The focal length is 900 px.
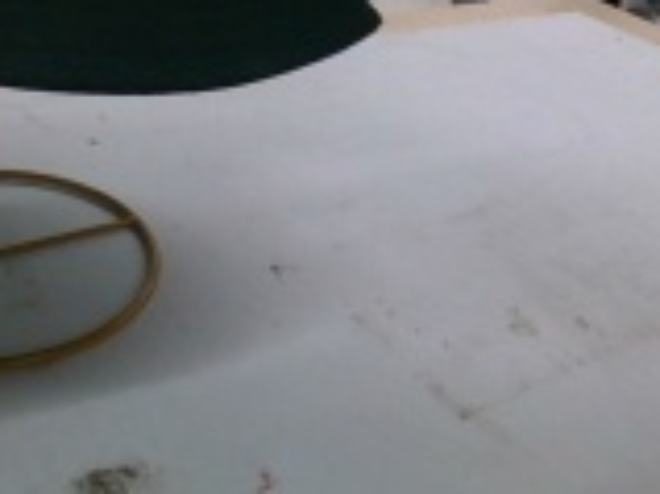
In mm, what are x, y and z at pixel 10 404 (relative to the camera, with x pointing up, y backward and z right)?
(-60, -330, -122)

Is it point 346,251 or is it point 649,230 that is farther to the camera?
point 649,230

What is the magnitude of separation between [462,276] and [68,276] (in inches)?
7.55

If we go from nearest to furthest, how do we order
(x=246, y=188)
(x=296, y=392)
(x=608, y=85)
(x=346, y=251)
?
(x=296, y=392)
(x=346, y=251)
(x=246, y=188)
(x=608, y=85)

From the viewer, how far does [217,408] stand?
347mm

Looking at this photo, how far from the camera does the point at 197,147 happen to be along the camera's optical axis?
534mm

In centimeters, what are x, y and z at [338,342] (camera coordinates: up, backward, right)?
(-4.2, -39.5, 0.3)

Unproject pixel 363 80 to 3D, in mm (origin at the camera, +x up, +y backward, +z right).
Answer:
(116, -658, 21)

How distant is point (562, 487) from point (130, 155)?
0.300 metres

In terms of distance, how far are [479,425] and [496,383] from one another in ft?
0.096

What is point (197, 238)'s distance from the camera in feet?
1.475

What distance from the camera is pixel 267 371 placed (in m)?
0.371

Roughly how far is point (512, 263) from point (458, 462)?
0.156m

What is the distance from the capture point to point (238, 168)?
20.41 inches

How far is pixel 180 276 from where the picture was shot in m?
0.420

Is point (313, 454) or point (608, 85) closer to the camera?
point (313, 454)

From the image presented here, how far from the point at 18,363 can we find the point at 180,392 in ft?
0.216

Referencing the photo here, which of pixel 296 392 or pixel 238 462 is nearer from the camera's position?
pixel 238 462

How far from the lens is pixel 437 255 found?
47.1 cm

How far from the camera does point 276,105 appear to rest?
0.600 meters

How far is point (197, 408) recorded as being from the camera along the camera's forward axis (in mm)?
345

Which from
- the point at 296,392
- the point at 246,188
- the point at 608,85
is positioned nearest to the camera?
the point at 296,392

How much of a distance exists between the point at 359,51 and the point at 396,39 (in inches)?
1.93
